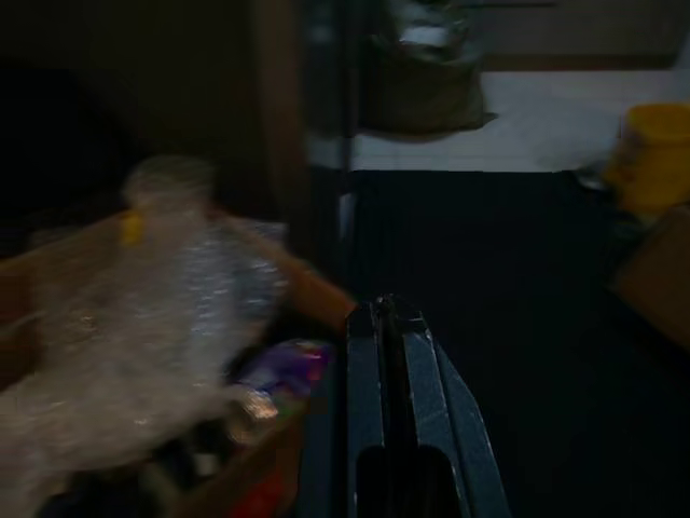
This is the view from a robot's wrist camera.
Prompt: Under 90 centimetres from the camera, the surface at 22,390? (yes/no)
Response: yes

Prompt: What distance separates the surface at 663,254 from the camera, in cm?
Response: 90.3 centimetres

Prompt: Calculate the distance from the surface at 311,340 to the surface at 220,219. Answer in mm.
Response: 165 millimetres

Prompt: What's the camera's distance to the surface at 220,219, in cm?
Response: 46.2 centimetres

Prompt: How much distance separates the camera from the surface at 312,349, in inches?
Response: 14.8 inches

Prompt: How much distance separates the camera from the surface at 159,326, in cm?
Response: 36.4 centimetres

